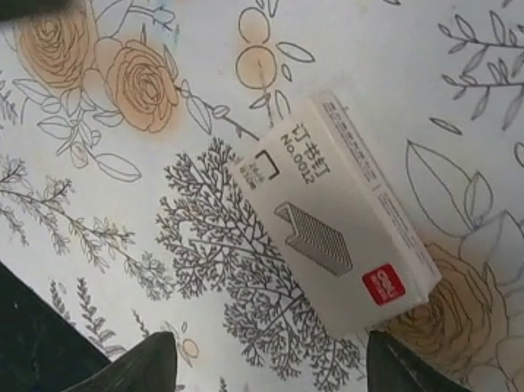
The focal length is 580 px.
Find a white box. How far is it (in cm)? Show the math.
Location: (319, 193)
Endpoints: (277, 125), (392, 317)
Apparent size = sqrt((392 - 277)**2 + (317 - 125)**2) = 224 px
Physical size ~ 5.3 cm
Distance from the camera = focal length * physical size / apparent size = 580 * 5.3 / 224 = 13.7 cm
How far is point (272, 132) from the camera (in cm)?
13.7
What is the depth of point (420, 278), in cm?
13.3
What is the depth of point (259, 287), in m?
0.179
